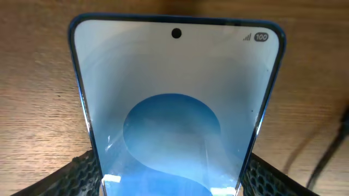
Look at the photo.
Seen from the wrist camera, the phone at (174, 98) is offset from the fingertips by 0.001 m right.
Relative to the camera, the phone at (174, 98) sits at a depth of 0.068 m.
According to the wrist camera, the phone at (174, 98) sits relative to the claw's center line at 0.042 m up.
